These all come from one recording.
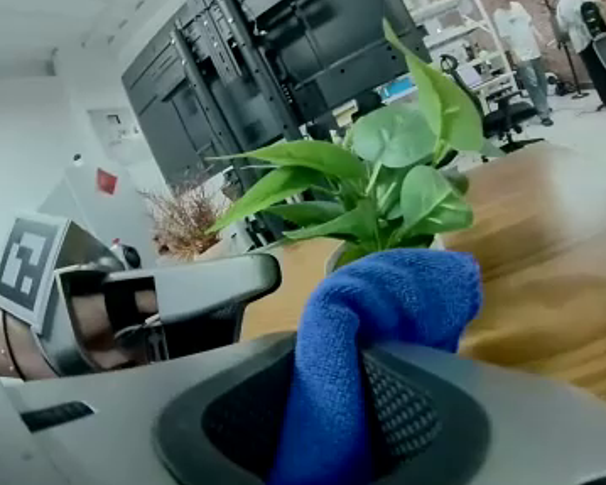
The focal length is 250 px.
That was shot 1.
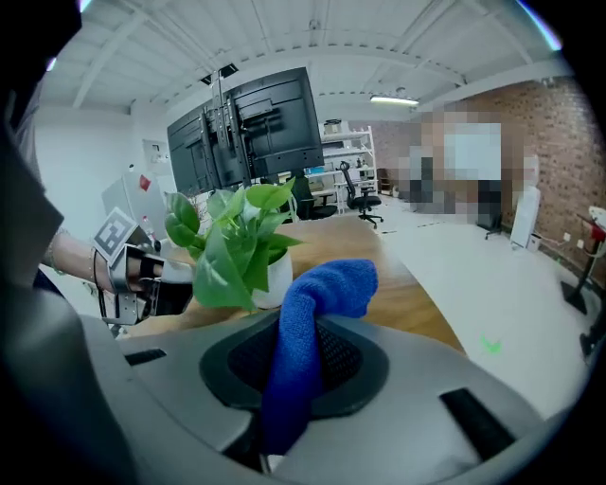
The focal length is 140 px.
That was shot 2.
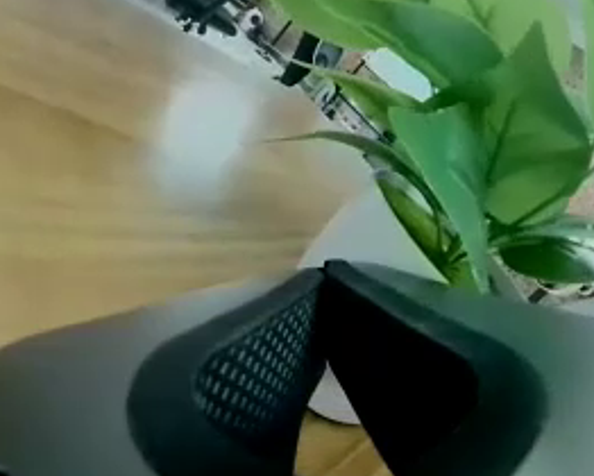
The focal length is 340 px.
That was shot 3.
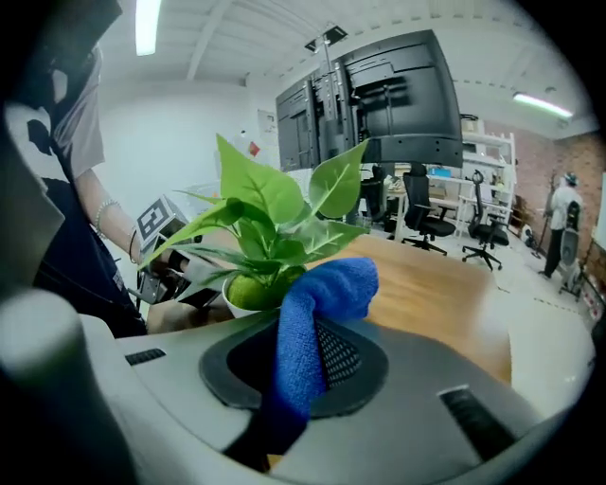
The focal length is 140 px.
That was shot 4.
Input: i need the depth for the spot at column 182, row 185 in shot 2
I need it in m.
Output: 0.904
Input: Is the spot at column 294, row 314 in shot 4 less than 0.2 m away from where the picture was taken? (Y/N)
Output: Y
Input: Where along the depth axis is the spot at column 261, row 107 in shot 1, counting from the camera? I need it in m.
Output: 0.744
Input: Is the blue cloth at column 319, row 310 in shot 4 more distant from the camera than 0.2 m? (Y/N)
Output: N
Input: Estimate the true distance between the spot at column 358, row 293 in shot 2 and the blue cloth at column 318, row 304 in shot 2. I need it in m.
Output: 0.034
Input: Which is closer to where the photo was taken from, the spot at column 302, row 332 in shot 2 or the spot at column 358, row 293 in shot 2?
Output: spot at column 302, row 332 in shot 2
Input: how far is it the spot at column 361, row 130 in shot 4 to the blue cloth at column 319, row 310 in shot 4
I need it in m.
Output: 0.787
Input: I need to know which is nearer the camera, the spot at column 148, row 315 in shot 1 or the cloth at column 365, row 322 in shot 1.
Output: cloth at column 365, row 322 in shot 1
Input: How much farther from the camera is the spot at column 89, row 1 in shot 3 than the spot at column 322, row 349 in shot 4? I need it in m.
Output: 0.157
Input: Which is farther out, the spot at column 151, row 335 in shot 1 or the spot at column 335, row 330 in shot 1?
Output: spot at column 151, row 335 in shot 1
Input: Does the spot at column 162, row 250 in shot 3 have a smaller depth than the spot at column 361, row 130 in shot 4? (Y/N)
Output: Y
